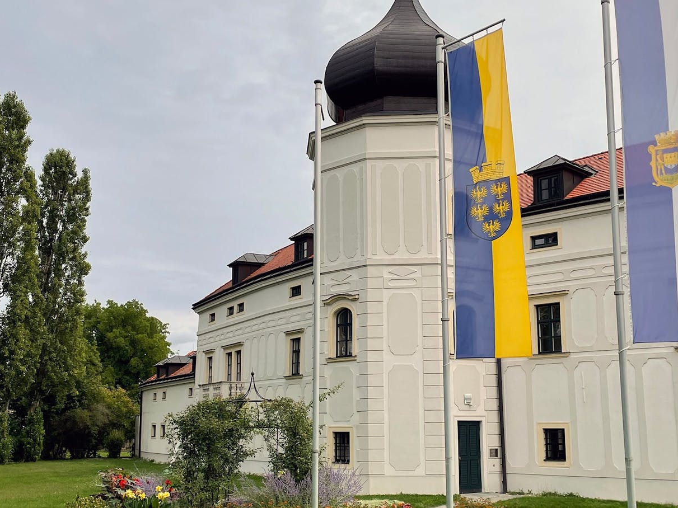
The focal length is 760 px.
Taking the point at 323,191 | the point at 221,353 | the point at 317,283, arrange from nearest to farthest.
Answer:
the point at 317,283, the point at 323,191, the point at 221,353

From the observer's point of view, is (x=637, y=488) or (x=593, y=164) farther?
(x=593, y=164)

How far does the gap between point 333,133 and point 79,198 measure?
927 inches

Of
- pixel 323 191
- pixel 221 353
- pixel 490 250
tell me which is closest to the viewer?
pixel 490 250

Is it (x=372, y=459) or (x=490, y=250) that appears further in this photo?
(x=372, y=459)

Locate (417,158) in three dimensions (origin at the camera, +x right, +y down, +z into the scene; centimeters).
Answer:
(219, -266, 2084)

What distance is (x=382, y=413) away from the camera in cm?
1986

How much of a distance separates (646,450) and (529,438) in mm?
3278

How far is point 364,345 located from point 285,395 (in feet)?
23.8

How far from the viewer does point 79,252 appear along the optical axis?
1582 inches

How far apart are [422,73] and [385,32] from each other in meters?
1.69

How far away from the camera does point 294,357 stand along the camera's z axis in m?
26.7

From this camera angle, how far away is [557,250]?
67.5 ft

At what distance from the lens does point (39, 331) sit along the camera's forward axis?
120ft

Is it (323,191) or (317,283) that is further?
(323,191)

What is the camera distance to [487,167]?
11841 millimetres

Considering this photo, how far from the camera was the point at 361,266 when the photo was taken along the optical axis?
823 inches

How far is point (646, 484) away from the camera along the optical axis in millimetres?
18095

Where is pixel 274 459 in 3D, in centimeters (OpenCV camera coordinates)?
(-145, 463, 1717)

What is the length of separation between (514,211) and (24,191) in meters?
30.6

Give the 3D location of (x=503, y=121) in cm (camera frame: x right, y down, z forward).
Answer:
(260, -209, 1183)

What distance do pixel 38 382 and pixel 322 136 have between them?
77.8 ft

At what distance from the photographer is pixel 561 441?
2003 centimetres
